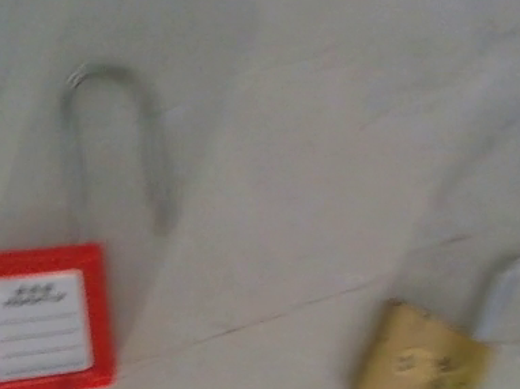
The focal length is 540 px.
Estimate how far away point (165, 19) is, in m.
0.180
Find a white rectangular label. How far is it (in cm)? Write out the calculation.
Position in the image: (34, 312)
Edges: (30, 275), (44, 376)
Apparent size = √((44 − 30)² + (376 − 275)²) = 102 px
Real size ≈ 3.1 cm
Distance = focal length × real size / apparent size = 540 × 3.1 / 102 = 16.4 cm
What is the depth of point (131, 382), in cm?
18.6
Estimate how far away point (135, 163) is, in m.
0.181
